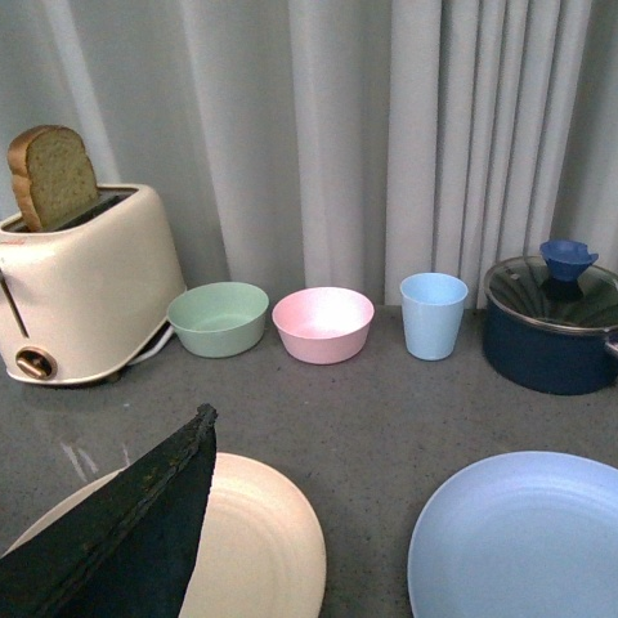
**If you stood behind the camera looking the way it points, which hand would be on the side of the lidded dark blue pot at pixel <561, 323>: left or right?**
Right

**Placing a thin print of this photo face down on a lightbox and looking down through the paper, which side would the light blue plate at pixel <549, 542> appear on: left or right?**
Left

